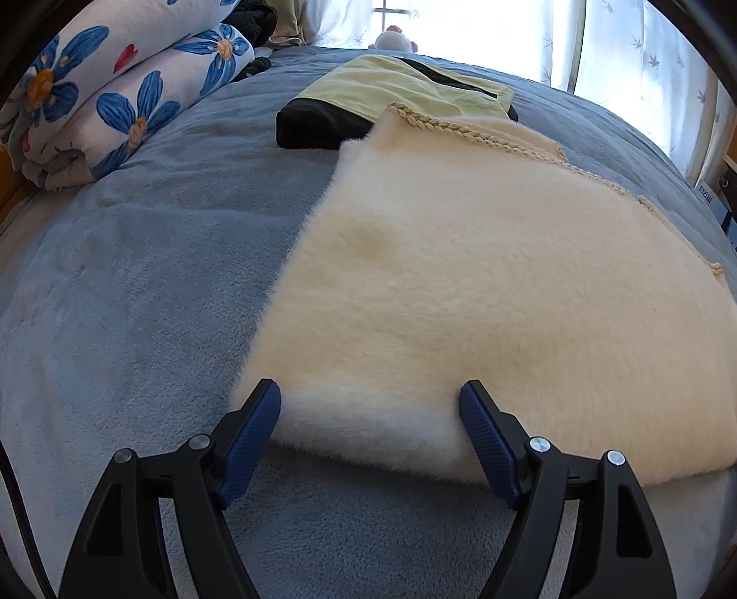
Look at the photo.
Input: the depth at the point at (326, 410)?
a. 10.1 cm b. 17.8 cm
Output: a.
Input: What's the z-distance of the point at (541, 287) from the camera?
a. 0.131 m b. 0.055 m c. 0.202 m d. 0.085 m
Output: a.
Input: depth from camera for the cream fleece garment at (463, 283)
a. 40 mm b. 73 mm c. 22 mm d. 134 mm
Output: d.
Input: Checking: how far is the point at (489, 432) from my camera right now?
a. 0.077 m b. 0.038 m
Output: a.
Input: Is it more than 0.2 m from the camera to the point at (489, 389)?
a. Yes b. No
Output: b.
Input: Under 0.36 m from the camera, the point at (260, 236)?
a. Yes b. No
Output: a.
